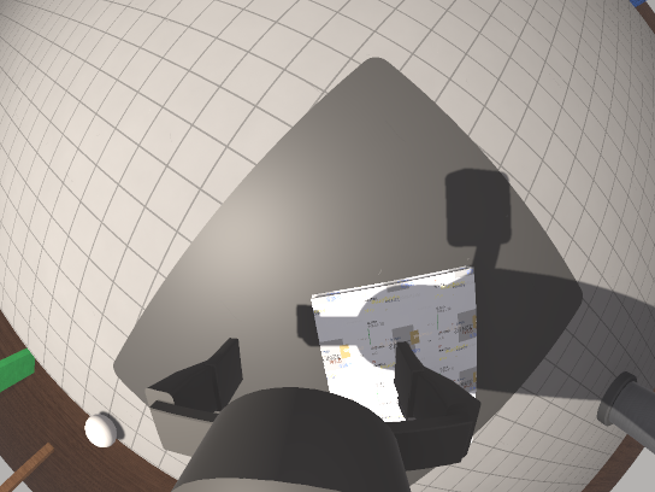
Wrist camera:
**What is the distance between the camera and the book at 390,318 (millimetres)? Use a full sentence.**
The picture puts the book at 390,318 at a depth of 208 mm.

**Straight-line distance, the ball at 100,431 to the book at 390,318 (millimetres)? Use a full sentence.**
A string stretched from the ball at 100,431 to the book at 390,318 would measure 328 mm.

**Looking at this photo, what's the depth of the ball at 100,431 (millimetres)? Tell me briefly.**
The depth of the ball at 100,431 is 197 mm.

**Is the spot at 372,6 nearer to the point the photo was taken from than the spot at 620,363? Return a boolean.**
true

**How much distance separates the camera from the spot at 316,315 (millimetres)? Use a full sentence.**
In this image, the depth of the spot at 316,315 is roughly 207 mm.

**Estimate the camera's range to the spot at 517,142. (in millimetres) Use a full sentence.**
The spot at 517,142 lies at roughly 213 mm from the camera.

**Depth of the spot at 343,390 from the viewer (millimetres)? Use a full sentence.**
The z-distance from the camera to the spot at 343,390 is 212 mm.

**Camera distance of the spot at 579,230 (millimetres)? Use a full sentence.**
In camera coordinates, the spot at 579,230 has a depth of 220 mm.

